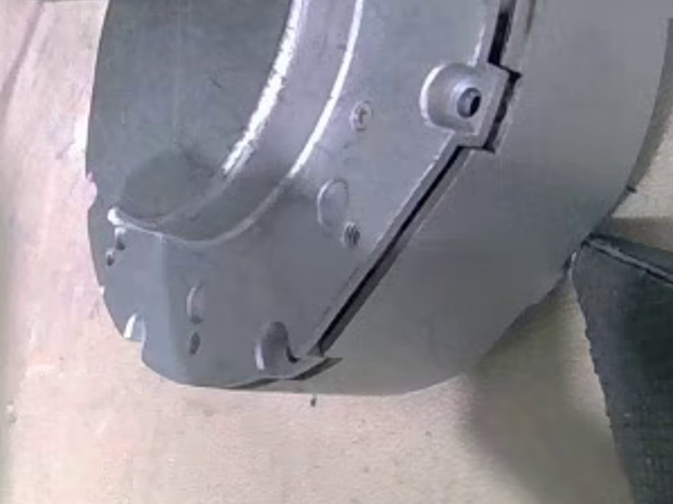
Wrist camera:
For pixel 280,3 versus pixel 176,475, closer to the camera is pixel 280,3.
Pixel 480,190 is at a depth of 3.6 inches.
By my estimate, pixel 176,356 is 4.5 inches from the camera.
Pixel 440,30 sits 3.4 inches from the camera.
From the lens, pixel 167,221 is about 4.5 inches away.
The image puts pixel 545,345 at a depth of 4.5 inches.
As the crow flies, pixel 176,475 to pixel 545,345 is 3.6 inches.
